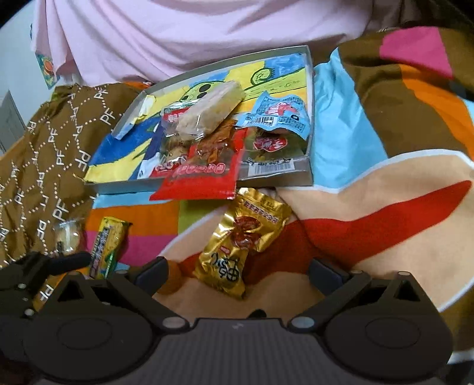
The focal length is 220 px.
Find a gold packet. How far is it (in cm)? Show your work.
Pixel: (254, 219)
Edge pixels: (214, 287), (268, 196)
Apparent size = sqrt((268 - 214)**2 + (287 - 196)**2) = 106 px
Actual size ~ 9.7 cm
Depth = focal length * actual size / apparent size = 220 * 9.7 / 106 = 20.1 cm
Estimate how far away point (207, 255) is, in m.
0.205
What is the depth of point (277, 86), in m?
0.277
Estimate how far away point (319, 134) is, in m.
0.220
